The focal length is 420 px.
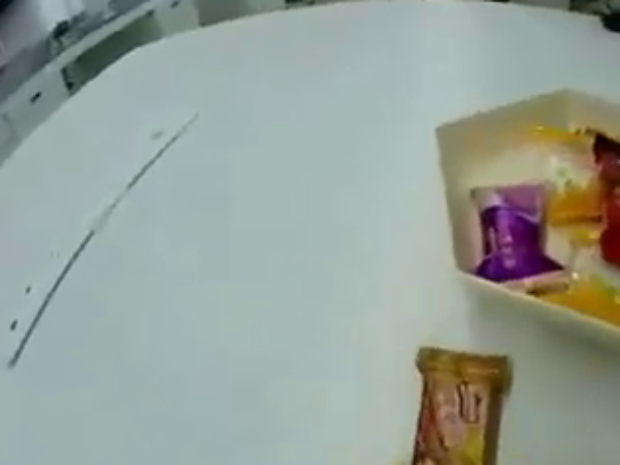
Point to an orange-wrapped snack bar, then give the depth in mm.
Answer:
(453, 456), 119 mm

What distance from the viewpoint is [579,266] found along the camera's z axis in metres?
0.146

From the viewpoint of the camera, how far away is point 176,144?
39.0 centimetres

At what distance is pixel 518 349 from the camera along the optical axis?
0.153 meters

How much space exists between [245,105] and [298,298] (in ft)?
0.880

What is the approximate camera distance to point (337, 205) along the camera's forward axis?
0.252 meters

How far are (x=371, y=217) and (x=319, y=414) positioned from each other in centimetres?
11.7

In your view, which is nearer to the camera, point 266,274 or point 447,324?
point 447,324

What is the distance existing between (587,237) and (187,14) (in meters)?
3.174

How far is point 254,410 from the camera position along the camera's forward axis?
169 millimetres

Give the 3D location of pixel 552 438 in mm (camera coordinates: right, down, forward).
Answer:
(87, 76, 121)

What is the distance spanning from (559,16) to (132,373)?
2.258ft

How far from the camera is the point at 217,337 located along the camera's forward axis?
20.4 cm

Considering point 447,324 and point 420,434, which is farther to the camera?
point 447,324

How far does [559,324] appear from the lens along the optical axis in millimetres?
143

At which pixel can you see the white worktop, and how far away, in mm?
[186,337], 211 mm

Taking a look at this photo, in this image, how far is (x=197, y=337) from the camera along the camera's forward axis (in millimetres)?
208

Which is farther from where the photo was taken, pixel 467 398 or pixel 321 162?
pixel 321 162

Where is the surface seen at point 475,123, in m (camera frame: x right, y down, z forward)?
(0.096, -0.070, 0.236)
